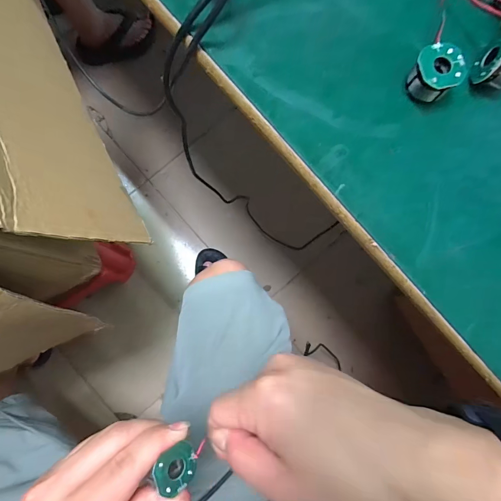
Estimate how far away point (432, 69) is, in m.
0.22
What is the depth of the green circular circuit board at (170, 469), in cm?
21.4
